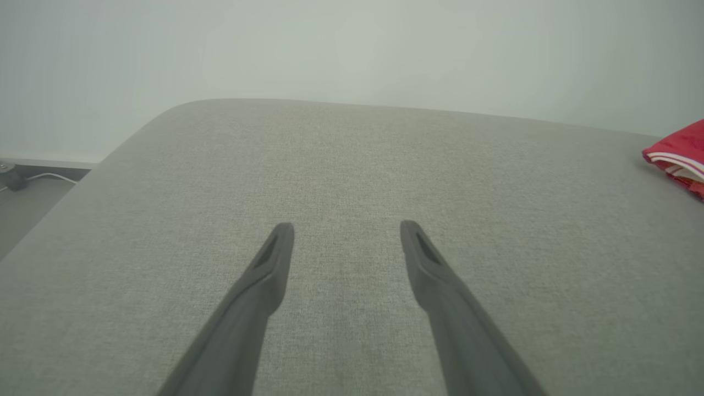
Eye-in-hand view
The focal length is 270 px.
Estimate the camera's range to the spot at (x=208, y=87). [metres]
0.617 m
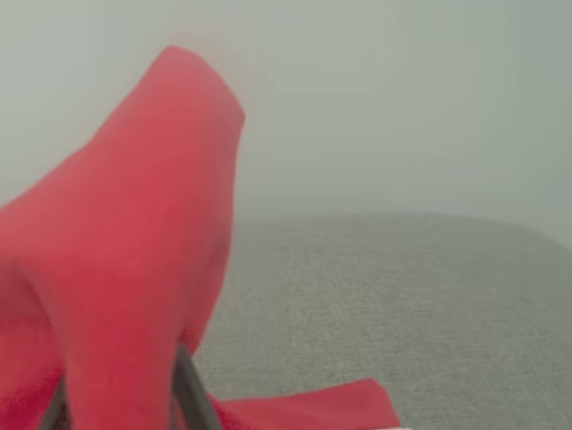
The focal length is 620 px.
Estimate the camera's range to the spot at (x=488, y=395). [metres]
0.302 m
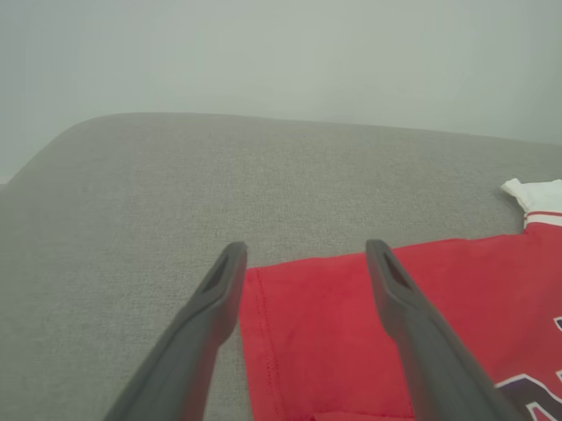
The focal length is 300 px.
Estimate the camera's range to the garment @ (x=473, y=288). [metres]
0.202 m
